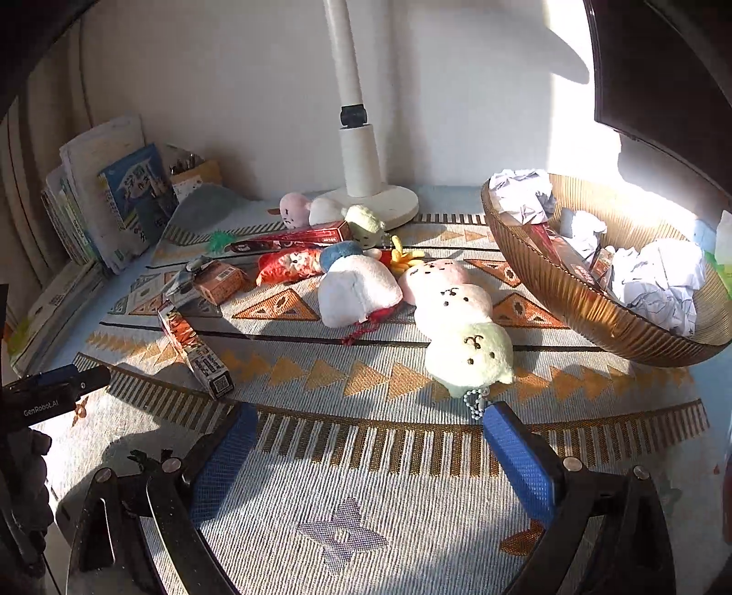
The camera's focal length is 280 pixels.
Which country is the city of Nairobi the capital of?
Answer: Kenya
What's the camera depth reading for the spot at (285, 91)?
Answer: The camera is 12.3 inches from the spot at (285, 91).
Depth reading at the spot at (339, 252)?
Answer: The spot at (339, 252) sits about 8.3 inches away.
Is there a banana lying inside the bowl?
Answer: No, no banana can be seen in the bowl.
Figure out whether the amber bowl at (571, 293) or the spot at (588, 262) is nearer the camera.
Answer: The amber bowl at (571, 293) is closer.
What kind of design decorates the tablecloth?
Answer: It has geometric bands with rows of orange-brown triangles and dark stripes.
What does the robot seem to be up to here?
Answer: It seems to be tidying or sorting the small items spread over the table.
